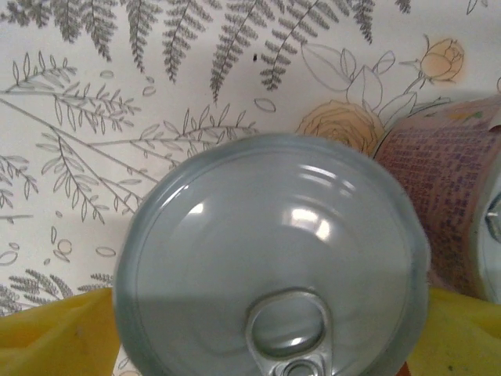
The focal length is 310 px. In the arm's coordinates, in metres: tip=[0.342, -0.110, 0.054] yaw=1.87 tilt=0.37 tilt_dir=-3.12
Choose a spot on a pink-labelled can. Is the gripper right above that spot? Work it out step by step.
Pink-labelled can: at (450, 211)
Where the gripper would land: (259, 300)
Gap right in the picture ≈ 0.050 m
Gap up in the picture ≈ 0.029 m
Picture right, in the arm's axes = (cos(yaw), sin(yaw)) = (cos(1.87), sin(1.87)) = (-0.295, 0.956)
Picture up, in the arm's axes = (-sin(yaw), cos(yaw)) = (-0.956, -0.295)
Move = gap right · picture right + gap up · picture up = 0.050 · (-0.295, 0.956) + 0.029 · (-0.956, -0.295) = (-0.042, 0.039) m
Target = tip + move = (0.342, -0.110) + (-0.042, 0.039) = (0.300, -0.071) m
Length of the move = √((-0.042)² + 0.039²) = 0.057 m
Lined up (within 0.02 m)? 0.057 ≥ 0.02, so no
